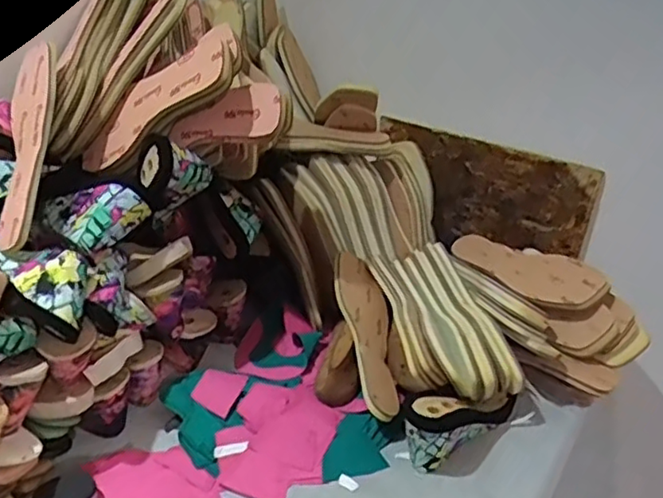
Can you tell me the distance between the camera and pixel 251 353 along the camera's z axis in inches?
35.21

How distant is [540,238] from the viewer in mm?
934

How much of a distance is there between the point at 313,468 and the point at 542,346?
0.32 metres

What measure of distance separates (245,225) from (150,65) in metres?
0.23

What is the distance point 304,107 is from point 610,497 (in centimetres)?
83.6

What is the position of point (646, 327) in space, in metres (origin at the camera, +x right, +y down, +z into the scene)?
(0.428, 0.106, 0.850)

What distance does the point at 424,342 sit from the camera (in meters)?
0.74

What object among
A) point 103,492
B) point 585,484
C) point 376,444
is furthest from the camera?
point 585,484

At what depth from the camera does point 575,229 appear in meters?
0.89

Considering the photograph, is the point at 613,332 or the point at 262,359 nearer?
the point at 613,332

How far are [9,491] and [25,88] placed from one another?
434 millimetres

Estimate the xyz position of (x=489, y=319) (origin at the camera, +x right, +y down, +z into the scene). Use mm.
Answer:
(198, 87, 781)

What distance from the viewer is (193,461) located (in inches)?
28.54

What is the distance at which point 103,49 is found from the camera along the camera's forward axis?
73.8 centimetres

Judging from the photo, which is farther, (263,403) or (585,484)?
(585,484)

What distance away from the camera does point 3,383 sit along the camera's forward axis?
60.4cm

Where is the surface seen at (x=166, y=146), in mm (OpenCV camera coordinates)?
(-177, -110, 669)

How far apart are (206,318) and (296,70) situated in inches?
15.99

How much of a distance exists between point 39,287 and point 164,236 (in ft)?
0.69

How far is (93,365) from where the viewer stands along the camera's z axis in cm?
69.5

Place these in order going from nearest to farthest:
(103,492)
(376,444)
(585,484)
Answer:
1. (103,492)
2. (376,444)
3. (585,484)

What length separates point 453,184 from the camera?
3.216 feet
